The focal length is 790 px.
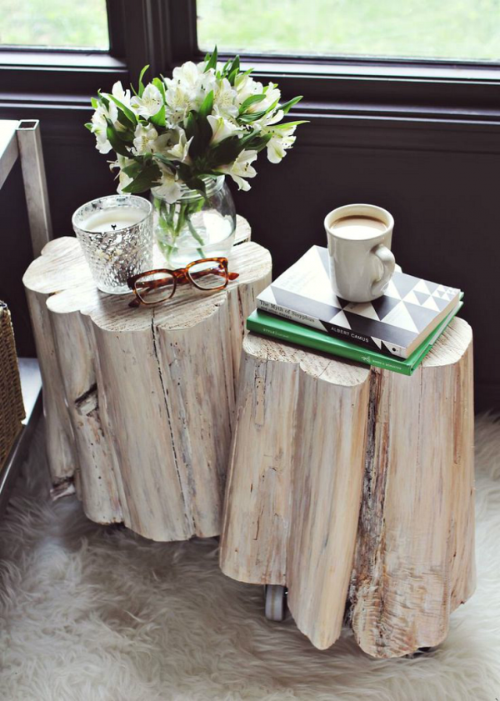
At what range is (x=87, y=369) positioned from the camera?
4.14 ft

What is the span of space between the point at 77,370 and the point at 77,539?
1.32ft

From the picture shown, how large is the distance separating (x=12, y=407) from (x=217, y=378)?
1.41 feet

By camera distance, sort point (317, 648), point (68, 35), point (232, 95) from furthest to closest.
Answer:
point (68, 35) > point (317, 648) > point (232, 95)

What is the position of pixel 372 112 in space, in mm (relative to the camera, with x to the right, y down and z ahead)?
(232, -452, 1496)

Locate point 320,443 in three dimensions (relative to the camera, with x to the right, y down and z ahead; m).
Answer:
(0.10, 0.13, 1.09)

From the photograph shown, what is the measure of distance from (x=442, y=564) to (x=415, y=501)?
0.13m

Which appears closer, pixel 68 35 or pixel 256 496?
pixel 256 496

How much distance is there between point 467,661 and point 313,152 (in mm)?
960

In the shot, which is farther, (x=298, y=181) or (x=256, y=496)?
(x=298, y=181)

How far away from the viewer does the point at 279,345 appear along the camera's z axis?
110 cm

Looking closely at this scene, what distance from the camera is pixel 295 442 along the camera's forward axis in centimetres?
114

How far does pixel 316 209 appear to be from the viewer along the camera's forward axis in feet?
5.29

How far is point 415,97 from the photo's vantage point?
59.6 inches

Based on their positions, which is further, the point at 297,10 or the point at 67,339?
the point at 297,10

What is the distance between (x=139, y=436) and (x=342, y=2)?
0.91 meters

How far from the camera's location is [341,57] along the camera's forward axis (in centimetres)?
156

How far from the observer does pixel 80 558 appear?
4.76 ft

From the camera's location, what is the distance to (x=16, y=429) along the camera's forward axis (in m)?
1.46

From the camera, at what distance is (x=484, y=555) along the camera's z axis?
1450mm

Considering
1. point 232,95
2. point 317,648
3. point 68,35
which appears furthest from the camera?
point 68,35

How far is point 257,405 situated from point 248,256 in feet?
1.00

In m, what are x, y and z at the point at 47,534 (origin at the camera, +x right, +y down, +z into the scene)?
(-0.39, 0.35, 1.50)
